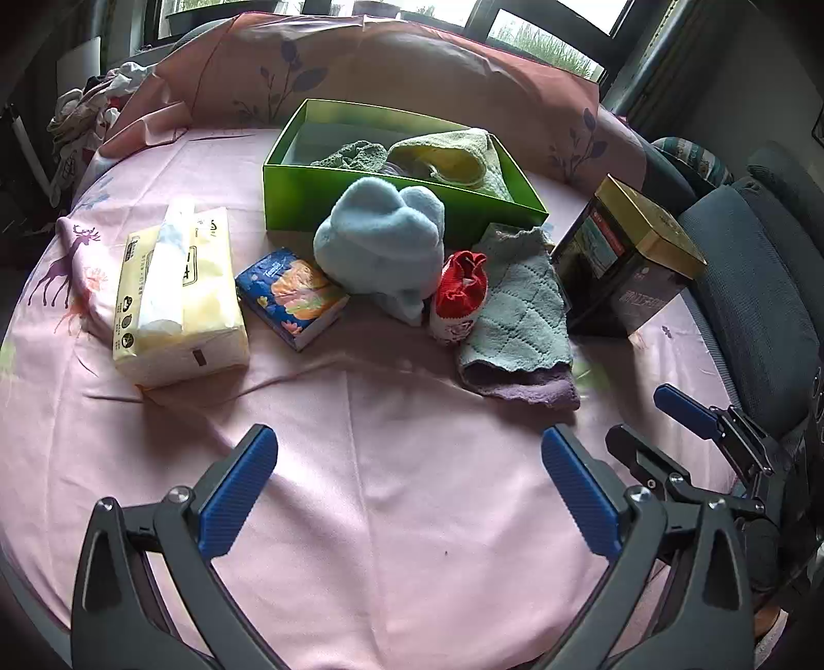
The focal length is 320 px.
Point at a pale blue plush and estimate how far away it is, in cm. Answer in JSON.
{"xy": [379, 243], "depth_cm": 19.1}
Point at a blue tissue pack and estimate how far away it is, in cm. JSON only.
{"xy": [284, 289], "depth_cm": 20.4}
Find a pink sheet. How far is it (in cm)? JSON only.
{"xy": [410, 531], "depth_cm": 16.3}
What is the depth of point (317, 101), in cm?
30.9
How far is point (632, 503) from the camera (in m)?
0.06
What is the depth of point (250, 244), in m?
0.25
